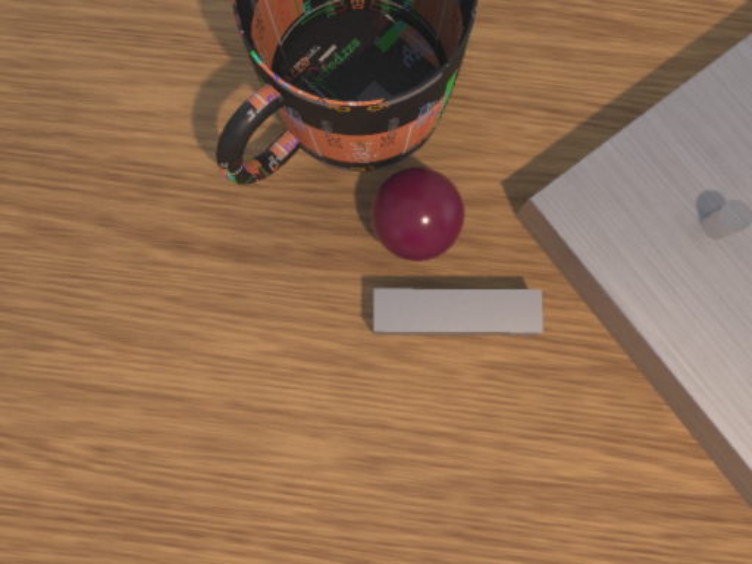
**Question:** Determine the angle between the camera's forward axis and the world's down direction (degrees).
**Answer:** 9

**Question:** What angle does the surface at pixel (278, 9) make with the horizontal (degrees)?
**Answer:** 87

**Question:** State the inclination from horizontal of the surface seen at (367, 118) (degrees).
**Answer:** 89

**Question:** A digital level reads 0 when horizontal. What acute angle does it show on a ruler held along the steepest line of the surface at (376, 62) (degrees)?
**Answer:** 0

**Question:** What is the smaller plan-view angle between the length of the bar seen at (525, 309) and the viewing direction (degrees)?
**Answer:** 89

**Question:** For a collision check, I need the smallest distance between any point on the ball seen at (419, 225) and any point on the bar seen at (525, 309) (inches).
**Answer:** 0.5

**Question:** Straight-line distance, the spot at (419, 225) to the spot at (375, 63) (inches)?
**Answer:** 3.7

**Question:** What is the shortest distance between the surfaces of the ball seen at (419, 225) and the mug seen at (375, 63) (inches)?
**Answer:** 0.3

